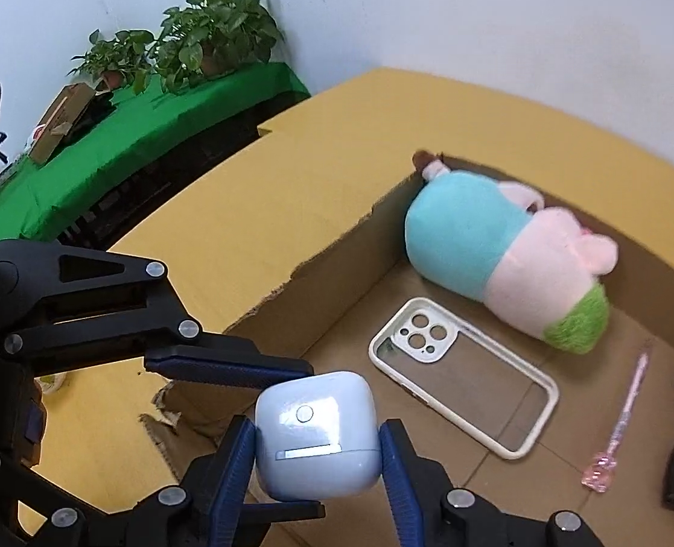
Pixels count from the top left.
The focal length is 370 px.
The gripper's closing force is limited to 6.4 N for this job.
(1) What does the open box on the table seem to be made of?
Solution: Brown cardboard
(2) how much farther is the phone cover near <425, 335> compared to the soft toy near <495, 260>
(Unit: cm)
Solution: 4.6cm
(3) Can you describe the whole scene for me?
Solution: A black gripper holds a small, glossy white case over an open cardboard box on a yellow table. Inside the box are a plush toy, a phone case with a pale frame and a thin pink item like a pen. Potted plants stand on a green-covered surface in the background.
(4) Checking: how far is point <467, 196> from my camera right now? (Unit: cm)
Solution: 26.6cm
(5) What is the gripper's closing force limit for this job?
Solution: The closing force limit is 6.4 N.
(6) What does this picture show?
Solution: It shows a black gripper holding a small white case above a cardboard box with a few items in it.
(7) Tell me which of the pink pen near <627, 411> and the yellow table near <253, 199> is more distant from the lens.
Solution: the yellow table
